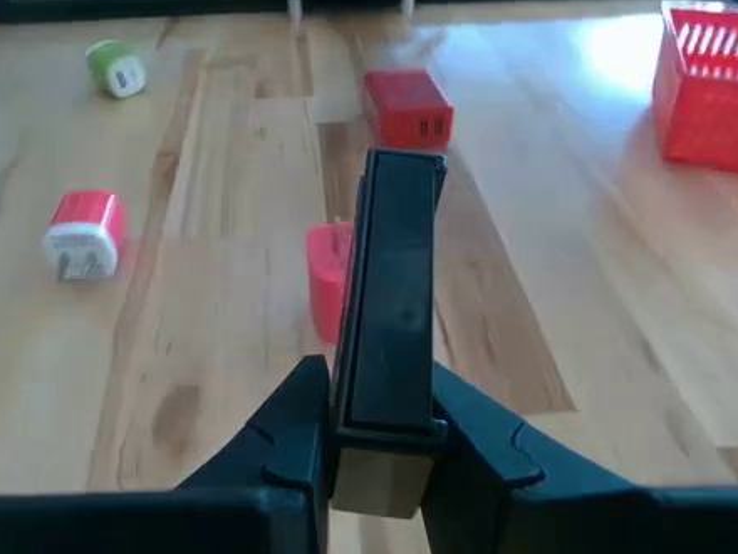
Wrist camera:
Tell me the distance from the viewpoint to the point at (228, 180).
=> 32 centimetres
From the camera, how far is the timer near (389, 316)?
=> 9 centimetres
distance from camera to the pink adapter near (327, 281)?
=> 21 centimetres
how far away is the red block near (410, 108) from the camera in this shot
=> 33 centimetres
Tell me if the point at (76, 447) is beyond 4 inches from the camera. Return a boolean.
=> True
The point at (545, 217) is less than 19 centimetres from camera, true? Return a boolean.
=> False
